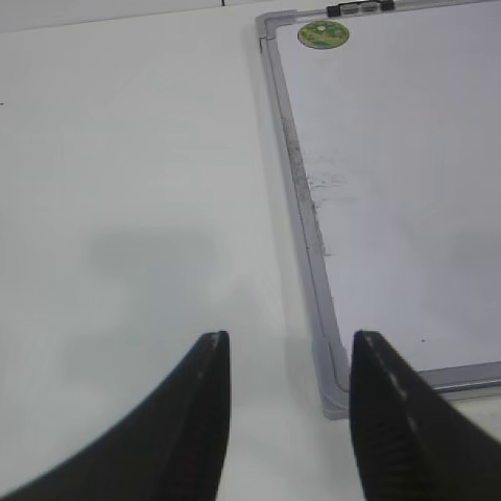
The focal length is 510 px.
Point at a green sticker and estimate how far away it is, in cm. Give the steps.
Location: (320, 33)
Endpoints: (297, 34), (349, 34)
Apparent size = 349 - 297 = 52 px
True size ~ 5.6 cm
Depth = focal length * true size / apparent size = 510 * 5.6 / 52 = 54.9 cm
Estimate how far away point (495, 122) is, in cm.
45.7
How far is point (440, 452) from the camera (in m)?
0.071
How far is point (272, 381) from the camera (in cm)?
32.0
